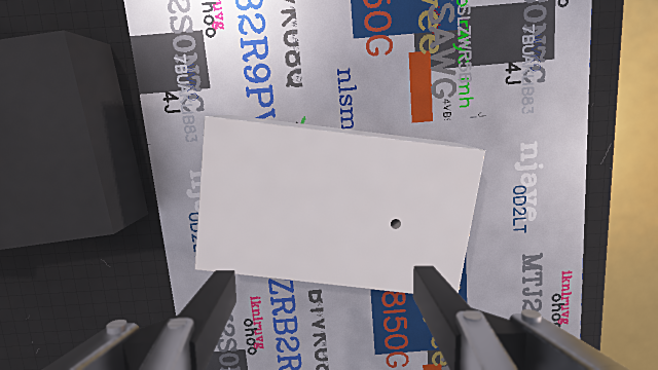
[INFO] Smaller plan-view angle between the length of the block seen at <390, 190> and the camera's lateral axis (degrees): 7
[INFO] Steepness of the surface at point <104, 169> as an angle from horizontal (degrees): 90
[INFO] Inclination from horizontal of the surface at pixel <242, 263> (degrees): 0
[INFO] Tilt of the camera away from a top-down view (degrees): 11
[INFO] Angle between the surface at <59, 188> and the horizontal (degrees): 0
